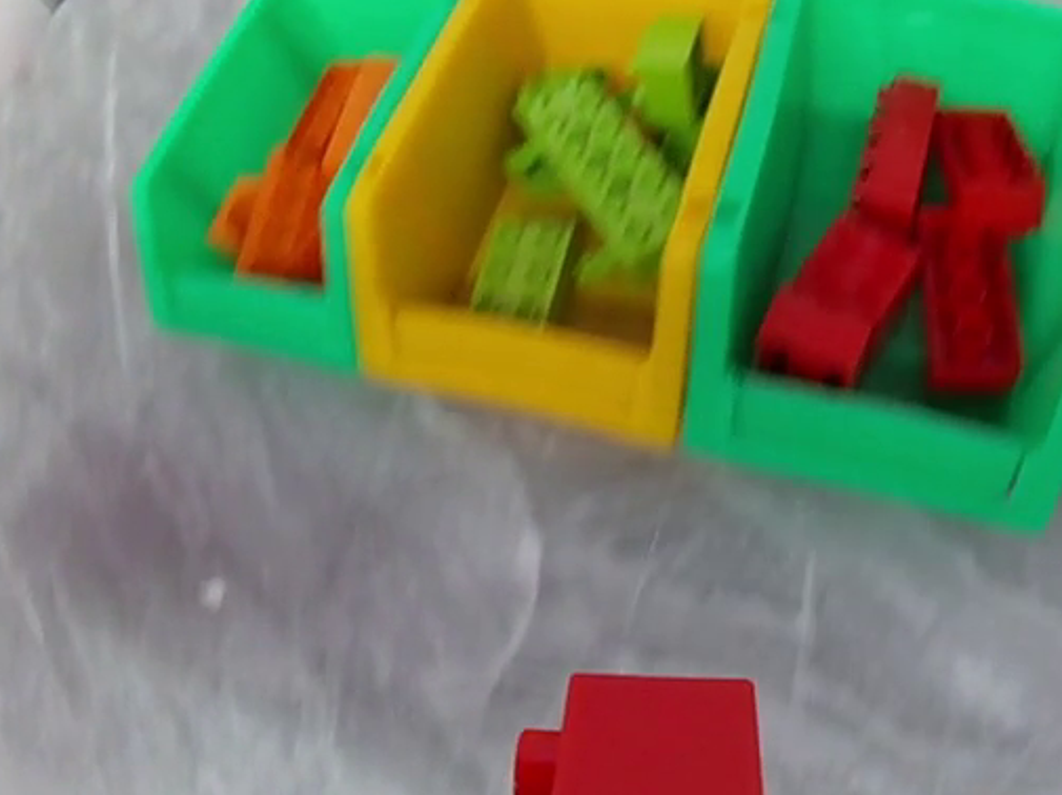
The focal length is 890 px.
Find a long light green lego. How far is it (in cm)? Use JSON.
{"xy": [617, 175], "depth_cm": 31.2}
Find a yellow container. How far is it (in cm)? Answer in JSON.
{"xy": [541, 9], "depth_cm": 34.5}
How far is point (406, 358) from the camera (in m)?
0.306
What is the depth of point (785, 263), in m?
0.324
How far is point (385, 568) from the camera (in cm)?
31.9
